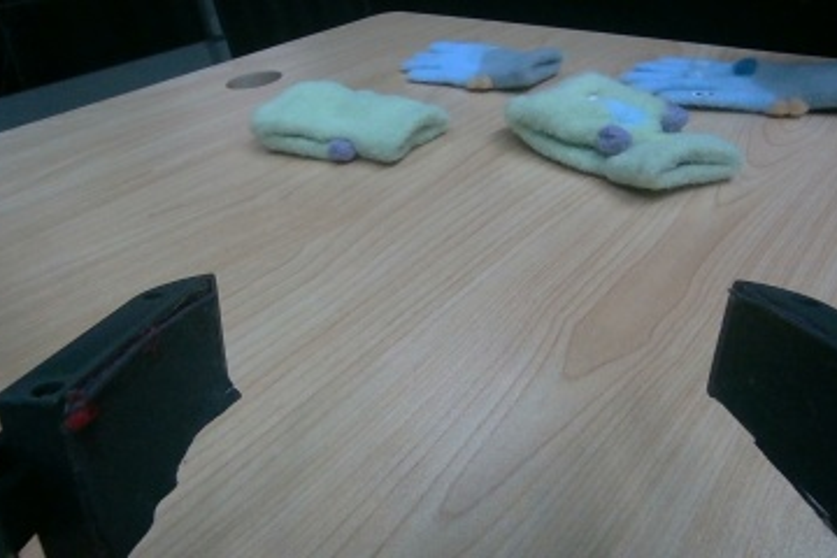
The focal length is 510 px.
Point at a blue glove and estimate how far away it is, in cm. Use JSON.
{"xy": [770, 87], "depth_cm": 29.6}
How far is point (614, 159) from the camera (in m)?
0.25
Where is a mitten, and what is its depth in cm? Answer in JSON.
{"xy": [328, 122], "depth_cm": 30.1}
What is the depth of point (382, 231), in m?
0.24
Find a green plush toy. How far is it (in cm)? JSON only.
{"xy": [594, 122], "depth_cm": 25.8}
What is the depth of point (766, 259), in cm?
19.7
